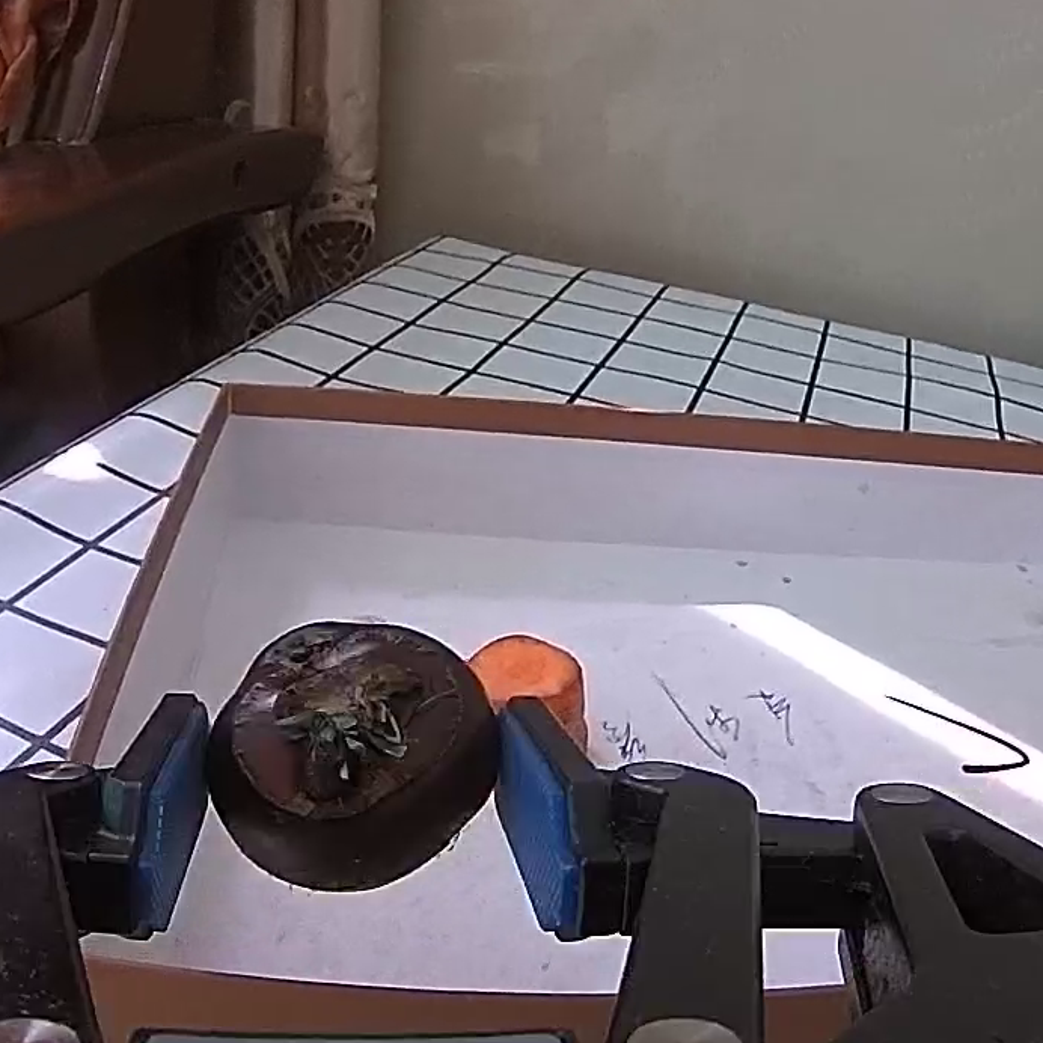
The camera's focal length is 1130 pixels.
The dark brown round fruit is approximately 0.034 metres in width.
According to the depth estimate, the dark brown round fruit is 0.130 metres from the camera.
